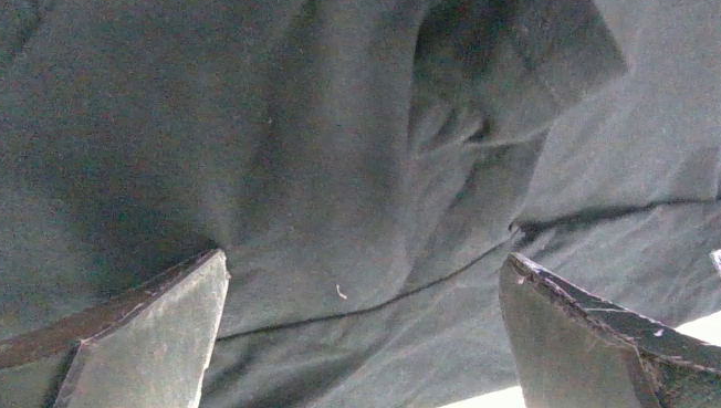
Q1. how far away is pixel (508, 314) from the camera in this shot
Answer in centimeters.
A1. approx. 14 centimeters

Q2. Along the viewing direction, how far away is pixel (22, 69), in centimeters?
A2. approx. 10 centimeters

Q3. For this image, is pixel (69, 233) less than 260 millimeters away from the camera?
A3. yes

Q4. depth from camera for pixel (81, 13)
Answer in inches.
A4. approx. 4 inches

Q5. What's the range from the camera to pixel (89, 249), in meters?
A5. approx. 0.13 meters

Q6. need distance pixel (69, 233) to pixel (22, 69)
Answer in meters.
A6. approx. 0.04 meters

